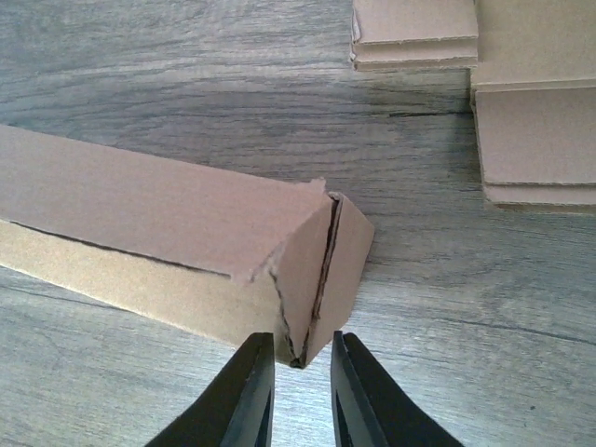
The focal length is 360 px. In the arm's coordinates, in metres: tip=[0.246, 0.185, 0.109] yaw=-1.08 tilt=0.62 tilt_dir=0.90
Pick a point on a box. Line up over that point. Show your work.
Box: pixel (396, 33)
Going straight down, the gripper lands at: (353, 313)
Error right in the image ~ 0.027 m
Error up in the image ~ 0.129 m
Image right, in the arm's axes = (cos(yaw), sin(yaw)) = (cos(-1.08), sin(-1.08)) = (0.471, -0.882)
Image up, in the arm's axes = (-sin(yaw), cos(yaw)) = (0.882, 0.471)
Move = error right * image right + error up * image up = 0.027 * (0.471, -0.882) + 0.129 * (0.882, 0.471) = (0.126, 0.037) m
Target = tip + move = (0.246, 0.185) + (0.126, 0.037) = (0.372, 0.222) m
Length of the move = sqrt(0.126**2 + 0.037**2) = 0.131 m
Lined up before moving (within 0.02 m)? 0.131 >= 0.02, so no
